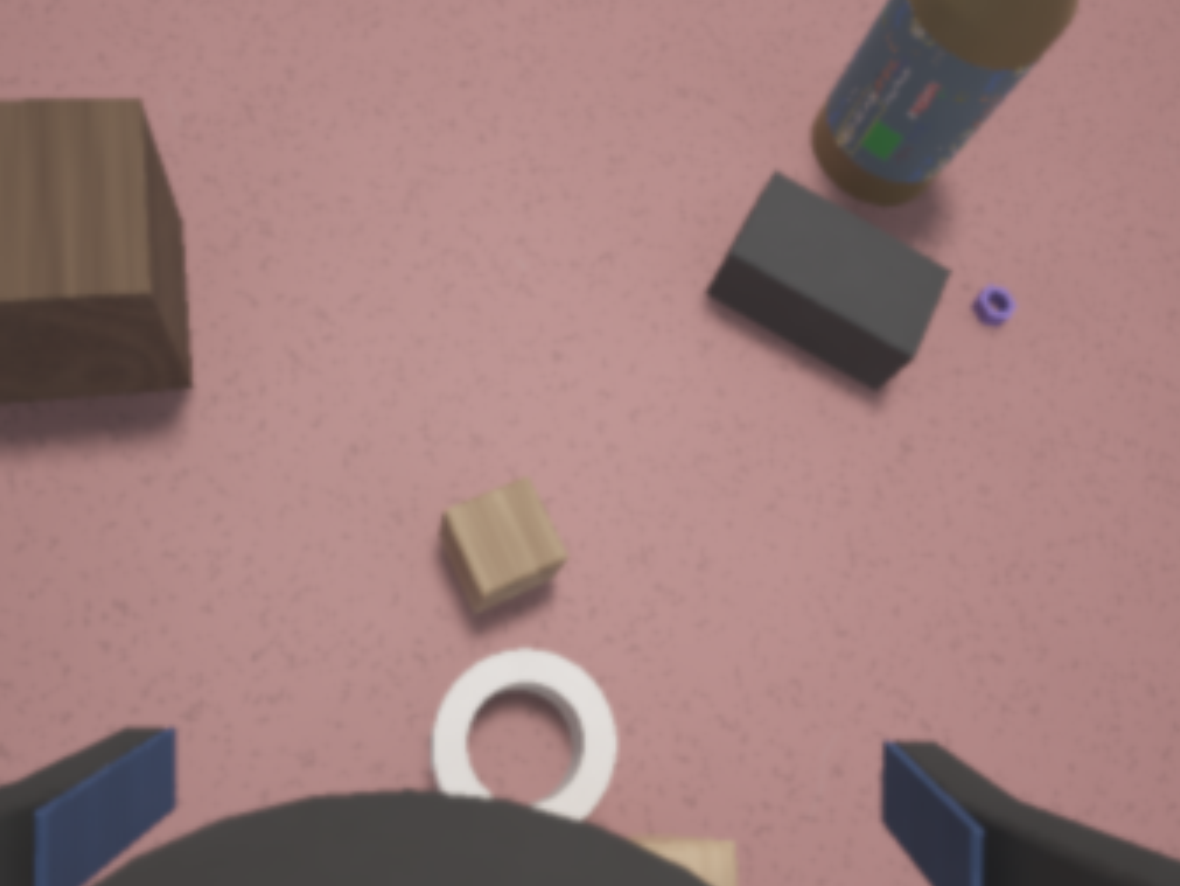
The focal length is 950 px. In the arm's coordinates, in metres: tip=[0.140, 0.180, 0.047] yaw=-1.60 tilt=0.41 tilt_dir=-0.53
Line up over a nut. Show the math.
Nut: pixel (999, 302)
Where the gripper would land: (469, 787)
Error right in the picture ≈ 0.190 m
Error up in the picture ≈ 0.176 m
Picture right, in the arm's axes = (cos(yaw), sin(yaw)) = (cos(-1.60), sin(-1.60)) = (-0.029, -1.000)
Picture up, in the arm's axes = (-sin(yaw), cos(yaw)) = (1.000, -0.029)
Move = error right · picture right + error up · picture up = 0.190 · (-0.029, -1.000) + 0.176 · (1.000, -0.029) = (0.170, -0.195) m
Target = tip + move = (0.140, 0.180) + (0.170, -0.195) = (0.310, -0.015) m
Distance to move = √(0.170² + (-0.195)²) = 0.259 m
Lined up to begin with (within 0.02 m)? 0.259 ≥ 0.02, so no
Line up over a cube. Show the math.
Cube: pixel (36, 246)
Where the gripper would land: (469, 787)
Error right in the picture ≈ -0.114 m
Error up in the picture ≈ 0.121 m
Picture right, in the arm's axes = (cos(yaw), sin(yaw)) = (cos(-1.60), sin(-1.60)) = (-0.029, -1.000)
Picture up, in the arm's axes = (-sin(yaw), cos(yaw)) = (1.000, -0.029)
Move = error right · picture right + error up · picture up = -0.114 · (-0.029, -1.000) + 0.121 · (1.000, -0.029) = (0.124, 0.110) m
Target = tip + move = (0.140, 0.180) + (0.124, 0.110) = (0.264, 0.290) m
Distance to move = √(0.124² + 0.110²) = 0.166 m
Lined up to begin with (within 0.02 m)? 0.166 ≥ 0.02, so no
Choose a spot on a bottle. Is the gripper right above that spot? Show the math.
Bottle: pixel (968, 19)
Where the gripper would land: (469, 787)
Error right in the picture ≈ 0.131 m
Error up in the picture ≈ 0.218 m
Picture right, in the arm's axes = (cos(yaw), sin(yaw)) = (cos(-1.60), sin(-1.60)) = (-0.029, -1.000)
Picture up, in the arm's axes = (-sin(yaw), cos(yaw)) = (1.000, -0.029)
Move = error right · picture right + error up · picture up = 0.131 · (-0.029, -1.000) + 0.218 · (1.000, -0.029) = (0.214, -0.137) m
Target = tip + move = (0.140, 0.180) + (0.214, -0.137) = (0.354, 0.043) m
Distance to move = √(0.214² + (-0.137)²) = 0.254 m
Lined up (within 0.02 m)? 0.254 ≥ 0.02, so no
